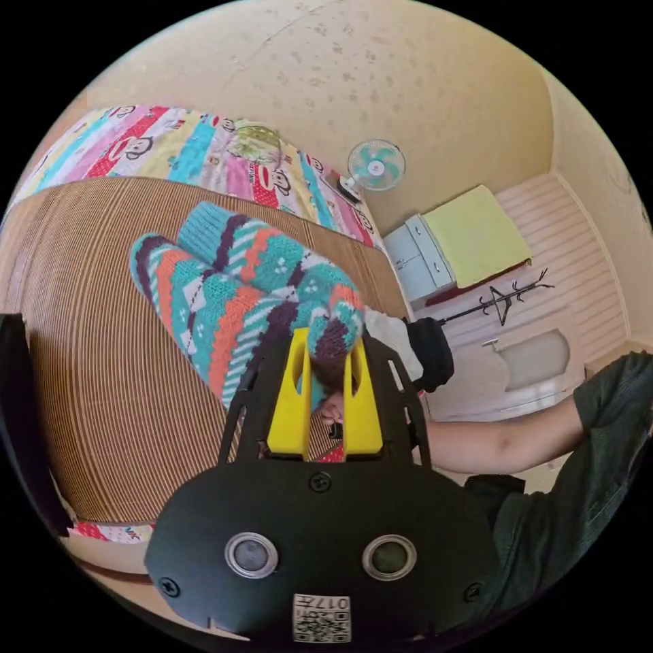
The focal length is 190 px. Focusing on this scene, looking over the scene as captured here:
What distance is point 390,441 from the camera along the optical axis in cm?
6.4

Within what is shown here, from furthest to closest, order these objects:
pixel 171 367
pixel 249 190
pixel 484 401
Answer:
pixel 484 401
pixel 249 190
pixel 171 367

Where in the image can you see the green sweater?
[239,292]

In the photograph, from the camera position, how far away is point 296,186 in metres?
0.733

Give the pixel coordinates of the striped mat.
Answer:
[88,354]

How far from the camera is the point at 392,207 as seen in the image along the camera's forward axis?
160.8 cm

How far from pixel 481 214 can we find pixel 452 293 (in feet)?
3.118

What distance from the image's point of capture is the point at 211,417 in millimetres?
289

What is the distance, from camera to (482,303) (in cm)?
166.2

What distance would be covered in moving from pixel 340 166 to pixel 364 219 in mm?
497

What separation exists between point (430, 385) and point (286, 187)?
107.3 centimetres

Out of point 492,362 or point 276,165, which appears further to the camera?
point 492,362

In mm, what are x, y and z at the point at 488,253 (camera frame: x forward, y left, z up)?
(1413, -1589, 800)

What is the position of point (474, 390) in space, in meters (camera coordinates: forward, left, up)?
(1.911, -1.810, -0.705)

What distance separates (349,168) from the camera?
3.091 feet

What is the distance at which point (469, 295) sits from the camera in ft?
5.977

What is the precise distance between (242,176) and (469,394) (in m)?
2.873

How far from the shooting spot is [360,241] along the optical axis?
0.941 meters

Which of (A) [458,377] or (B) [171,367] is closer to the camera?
(B) [171,367]
